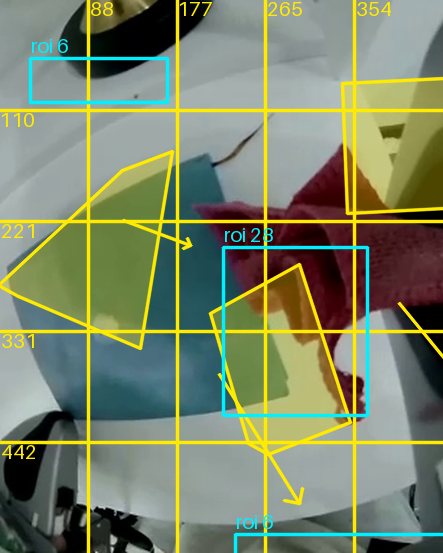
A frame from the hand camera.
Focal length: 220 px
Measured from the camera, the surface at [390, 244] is 5.7 cm away.
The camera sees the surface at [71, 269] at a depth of 15.5 cm.
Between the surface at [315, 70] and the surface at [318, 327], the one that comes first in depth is the surface at [318, 327].
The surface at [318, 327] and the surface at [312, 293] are 1.2 cm apart.
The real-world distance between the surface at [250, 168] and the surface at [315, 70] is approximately 8.3 cm.
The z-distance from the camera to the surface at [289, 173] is 11.3 cm.
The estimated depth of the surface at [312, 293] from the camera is 7.5 cm.
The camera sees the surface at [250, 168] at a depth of 11.9 cm.
